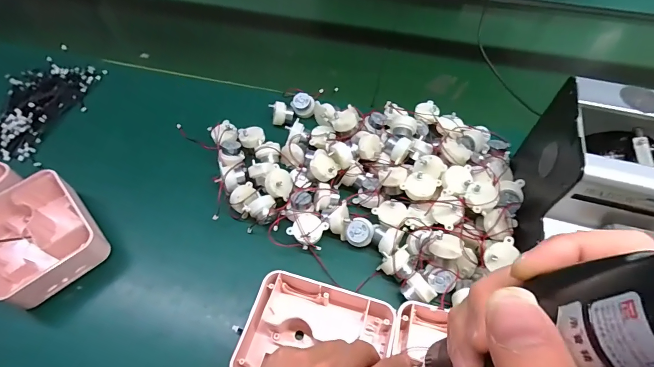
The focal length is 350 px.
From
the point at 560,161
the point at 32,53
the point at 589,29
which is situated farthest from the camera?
the point at 589,29

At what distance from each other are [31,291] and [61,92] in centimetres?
32.0

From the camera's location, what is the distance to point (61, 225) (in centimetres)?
43.0

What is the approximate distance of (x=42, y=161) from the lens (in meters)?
0.467

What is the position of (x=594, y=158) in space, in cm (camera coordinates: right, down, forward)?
(21.5, -2.0, 28.1)

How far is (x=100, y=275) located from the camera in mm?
390

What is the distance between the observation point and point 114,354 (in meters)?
0.357

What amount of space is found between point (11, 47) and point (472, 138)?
949 mm

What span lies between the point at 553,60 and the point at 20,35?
1443 millimetres

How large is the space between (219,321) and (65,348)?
172 millimetres

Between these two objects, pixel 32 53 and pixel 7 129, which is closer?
pixel 7 129

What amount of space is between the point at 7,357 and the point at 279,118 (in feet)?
1.290

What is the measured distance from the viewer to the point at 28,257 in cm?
38.0

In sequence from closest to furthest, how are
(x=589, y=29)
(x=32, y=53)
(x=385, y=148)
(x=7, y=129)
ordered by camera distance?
(x=385, y=148), (x=7, y=129), (x=32, y=53), (x=589, y=29)

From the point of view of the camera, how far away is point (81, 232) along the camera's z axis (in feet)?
1.195

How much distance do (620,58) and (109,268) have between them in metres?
1.324

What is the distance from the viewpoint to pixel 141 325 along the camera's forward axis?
361 millimetres

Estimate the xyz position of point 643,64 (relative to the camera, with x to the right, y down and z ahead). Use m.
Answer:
(0.875, -0.331, 0.965)

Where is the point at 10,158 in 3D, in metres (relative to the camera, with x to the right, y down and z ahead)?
(-0.421, -0.033, 0.463)

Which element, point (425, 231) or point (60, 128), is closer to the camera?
point (425, 231)

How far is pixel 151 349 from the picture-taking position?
35.0cm

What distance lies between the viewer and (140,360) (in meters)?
0.348

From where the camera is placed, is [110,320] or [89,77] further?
[89,77]
